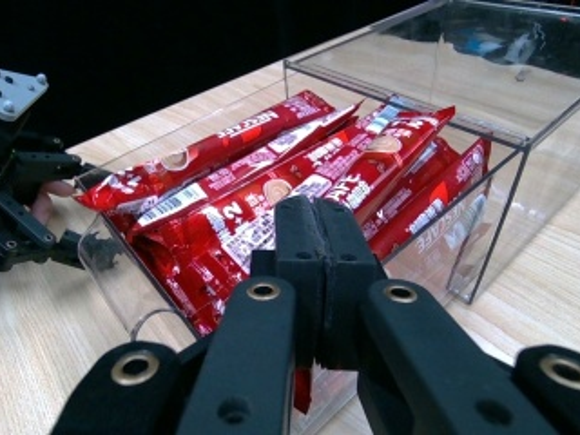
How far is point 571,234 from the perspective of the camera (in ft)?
0.898

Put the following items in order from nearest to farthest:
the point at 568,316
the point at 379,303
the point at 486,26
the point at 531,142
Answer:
the point at 379,303, the point at 531,142, the point at 568,316, the point at 486,26

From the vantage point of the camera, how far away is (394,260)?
140mm

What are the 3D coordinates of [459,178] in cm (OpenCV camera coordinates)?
(7.4, -1.7, 17.5)

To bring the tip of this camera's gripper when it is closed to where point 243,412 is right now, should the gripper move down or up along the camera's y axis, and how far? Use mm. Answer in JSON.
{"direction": "down", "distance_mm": 18}

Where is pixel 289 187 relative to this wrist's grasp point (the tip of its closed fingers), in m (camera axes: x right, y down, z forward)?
(-0.005, -0.019, 0.056)

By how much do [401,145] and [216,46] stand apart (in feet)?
3.883

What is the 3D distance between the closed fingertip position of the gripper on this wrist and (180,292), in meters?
0.066

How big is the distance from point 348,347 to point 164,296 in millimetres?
79

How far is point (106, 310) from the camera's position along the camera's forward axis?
0.254m

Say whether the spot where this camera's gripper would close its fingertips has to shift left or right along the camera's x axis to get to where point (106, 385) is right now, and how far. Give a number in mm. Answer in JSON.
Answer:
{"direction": "left", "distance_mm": 30}

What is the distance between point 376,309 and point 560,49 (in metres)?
0.324

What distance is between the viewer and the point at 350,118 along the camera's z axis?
0.788 ft

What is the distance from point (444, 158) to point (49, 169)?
273 millimetres

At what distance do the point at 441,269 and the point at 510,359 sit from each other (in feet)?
0.233

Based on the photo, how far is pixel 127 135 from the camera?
0.425 m

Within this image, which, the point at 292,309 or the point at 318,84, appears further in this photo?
the point at 318,84

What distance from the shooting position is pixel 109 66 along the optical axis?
100.2 centimetres

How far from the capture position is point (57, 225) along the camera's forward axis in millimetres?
320

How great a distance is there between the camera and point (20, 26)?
32.70 inches

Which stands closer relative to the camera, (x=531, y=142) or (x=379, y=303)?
(x=379, y=303)

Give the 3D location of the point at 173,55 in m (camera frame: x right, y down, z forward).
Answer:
(-0.336, -0.466, 1.116)

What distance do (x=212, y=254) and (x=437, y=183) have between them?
10.0 centimetres

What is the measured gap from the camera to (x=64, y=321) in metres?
0.249

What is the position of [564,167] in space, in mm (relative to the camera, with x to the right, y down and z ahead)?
(157, -29, 229)

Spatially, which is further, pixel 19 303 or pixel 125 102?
pixel 125 102

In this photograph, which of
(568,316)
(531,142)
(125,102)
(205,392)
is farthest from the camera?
(125,102)
